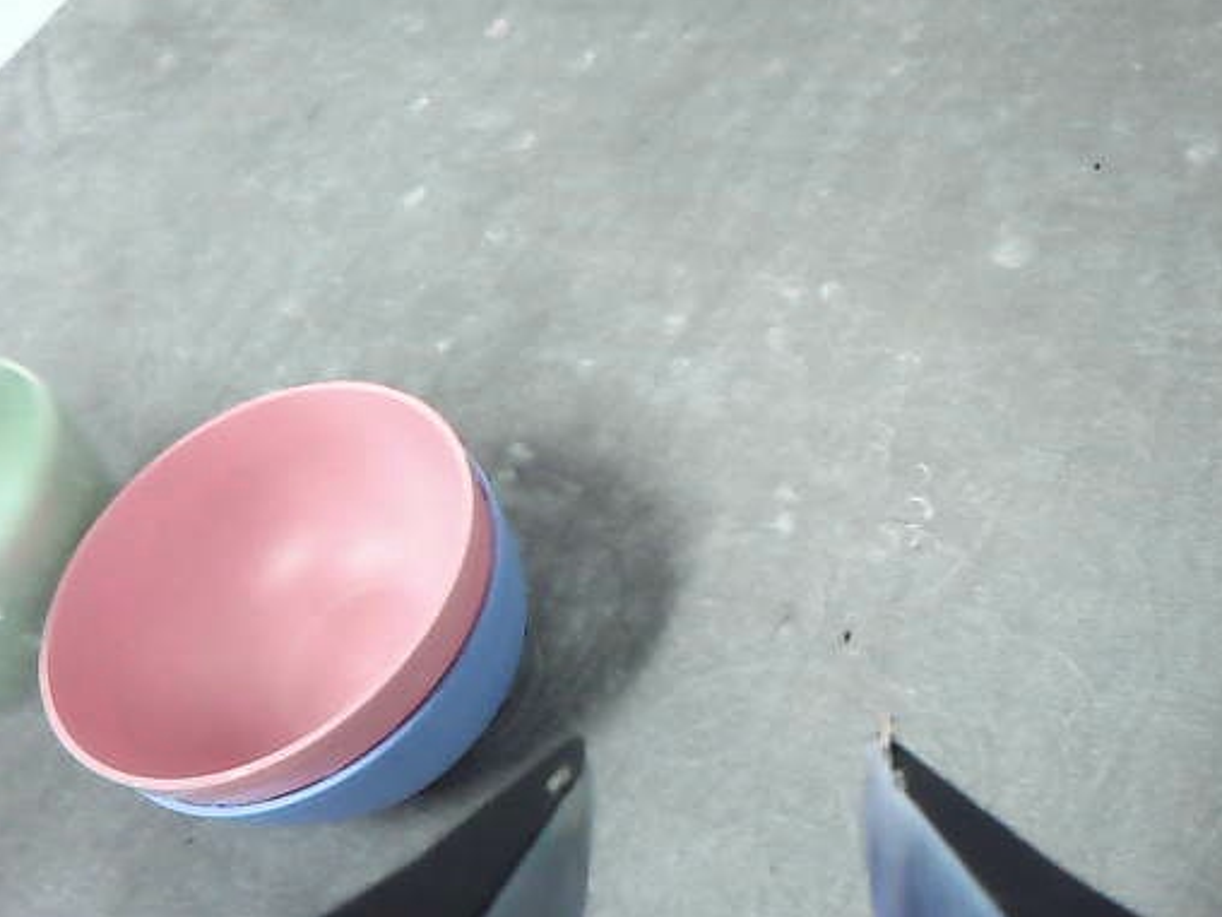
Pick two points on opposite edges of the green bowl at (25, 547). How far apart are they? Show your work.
Actual size ≈ 13.6 cm
Opposite edges: (26, 371), (26, 691)
Size in the image = 691 - 371 = 320 px
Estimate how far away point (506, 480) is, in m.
0.459
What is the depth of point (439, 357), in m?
0.509
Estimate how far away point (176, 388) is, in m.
0.546
